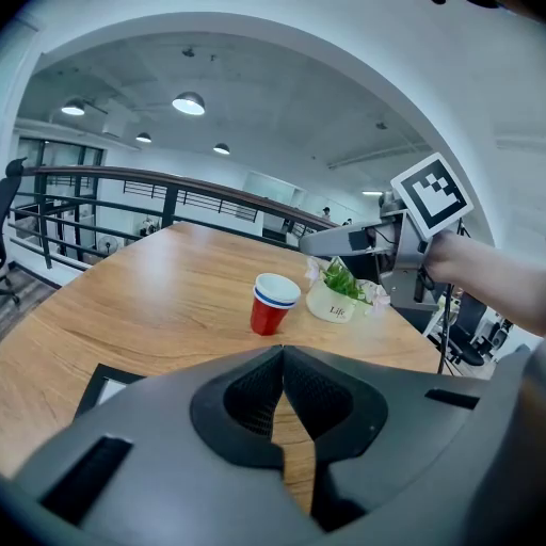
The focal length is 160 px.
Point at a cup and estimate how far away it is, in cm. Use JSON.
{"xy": [283, 289], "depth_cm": 28.8}
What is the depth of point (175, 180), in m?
0.724
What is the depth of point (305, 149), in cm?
454.2
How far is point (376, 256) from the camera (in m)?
0.196
